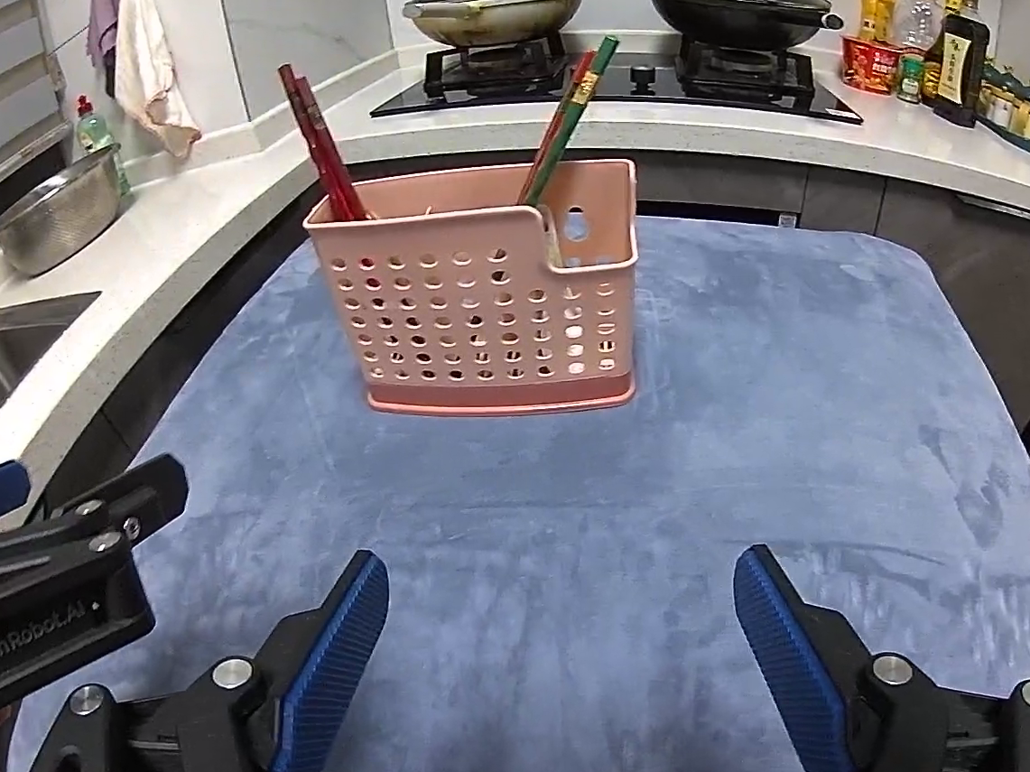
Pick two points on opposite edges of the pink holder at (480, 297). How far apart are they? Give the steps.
Physical size ~ 15.9 cm
Edge pixels: (468, 170), (487, 415)
Size in the image = sqrt((487 - 468)**2 + (415 - 170)**2) = 246 px
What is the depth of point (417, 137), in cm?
68.5
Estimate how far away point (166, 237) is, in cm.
52.9
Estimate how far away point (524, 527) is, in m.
0.31
